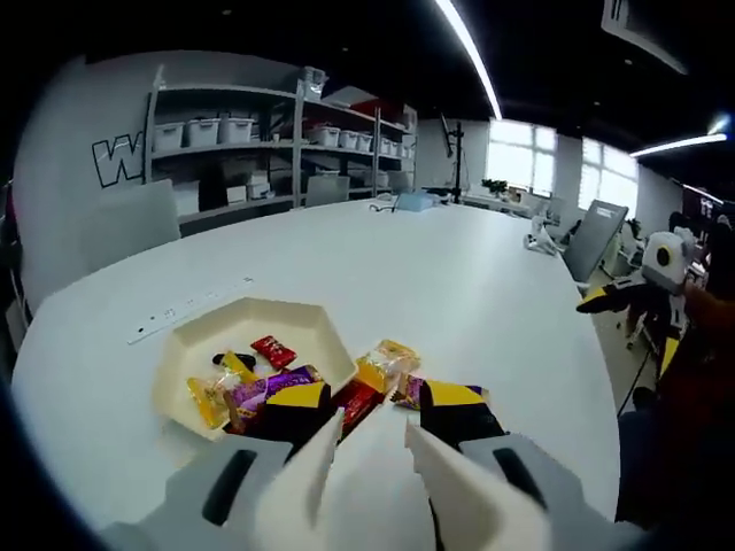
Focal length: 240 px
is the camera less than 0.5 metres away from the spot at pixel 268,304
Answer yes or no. Yes.
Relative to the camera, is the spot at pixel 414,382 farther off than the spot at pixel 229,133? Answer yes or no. No.
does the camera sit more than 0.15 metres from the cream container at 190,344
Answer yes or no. Yes.
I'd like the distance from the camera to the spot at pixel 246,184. The spot at pixel 246,184 sits 2.12 metres from the camera.
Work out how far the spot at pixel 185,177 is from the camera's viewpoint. Measured from the camera, the spot at pixel 185,177 is 1.63 metres away.
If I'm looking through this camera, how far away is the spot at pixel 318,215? The z-distance from the camera to the spot at pixel 318,215 is 1.00 metres.
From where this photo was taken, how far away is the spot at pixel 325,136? The spot at pixel 325,136 appears at a camera distance of 2.36 metres.
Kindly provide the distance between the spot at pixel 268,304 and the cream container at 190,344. The estimated distance from the cream container at 190,344 to the spot at pixel 268,304 is 0.12 metres.
